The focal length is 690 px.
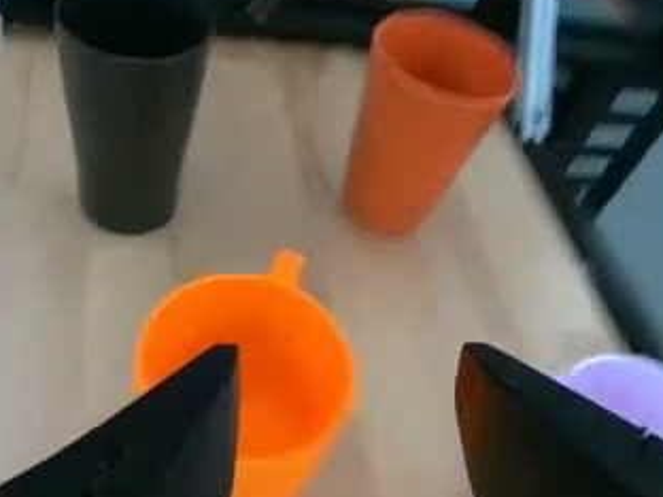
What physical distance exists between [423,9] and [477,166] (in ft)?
0.719

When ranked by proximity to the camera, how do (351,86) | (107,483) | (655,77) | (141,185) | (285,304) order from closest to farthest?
1. (107,483)
2. (285,304)
3. (141,185)
4. (351,86)
5. (655,77)

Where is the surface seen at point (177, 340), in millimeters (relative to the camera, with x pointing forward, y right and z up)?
(305, -70, -41)

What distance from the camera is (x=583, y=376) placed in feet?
1.039

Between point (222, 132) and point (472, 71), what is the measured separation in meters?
0.190

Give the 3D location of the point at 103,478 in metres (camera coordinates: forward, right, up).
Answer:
(0.063, -0.021, -0.022)

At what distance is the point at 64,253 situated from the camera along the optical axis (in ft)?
1.320

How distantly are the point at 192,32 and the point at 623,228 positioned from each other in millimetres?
1959

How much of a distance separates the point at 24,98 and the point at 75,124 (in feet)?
0.492

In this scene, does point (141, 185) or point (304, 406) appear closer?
point (304, 406)

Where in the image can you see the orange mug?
[249,396]

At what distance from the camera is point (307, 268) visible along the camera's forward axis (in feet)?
1.463

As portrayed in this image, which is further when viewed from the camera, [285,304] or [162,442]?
[285,304]

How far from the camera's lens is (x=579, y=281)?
50.7cm

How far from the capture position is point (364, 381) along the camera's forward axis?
15.65 inches

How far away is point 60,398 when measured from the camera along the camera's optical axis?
34.0 cm

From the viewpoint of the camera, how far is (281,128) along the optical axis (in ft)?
1.767

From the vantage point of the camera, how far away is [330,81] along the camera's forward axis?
0.601 metres
